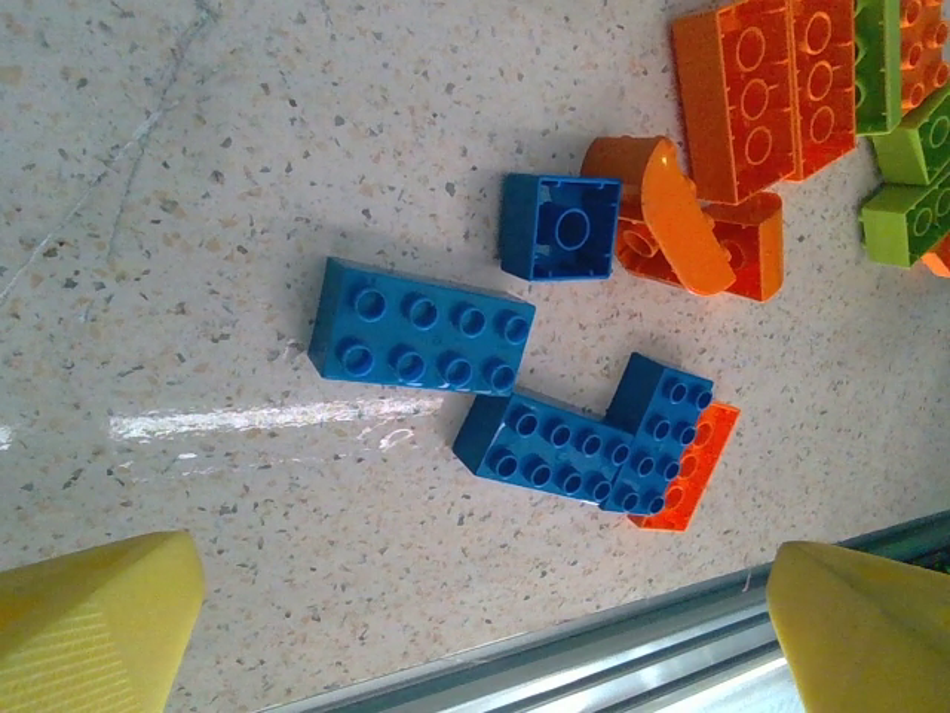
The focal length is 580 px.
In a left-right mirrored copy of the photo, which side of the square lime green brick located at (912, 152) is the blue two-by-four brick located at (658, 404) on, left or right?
right
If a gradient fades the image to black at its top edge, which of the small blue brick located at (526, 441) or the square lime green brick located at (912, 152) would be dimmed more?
the square lime green brick
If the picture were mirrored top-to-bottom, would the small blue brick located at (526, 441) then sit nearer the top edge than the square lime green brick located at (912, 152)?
yes
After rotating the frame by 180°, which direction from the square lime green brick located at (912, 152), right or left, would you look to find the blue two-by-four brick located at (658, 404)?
right
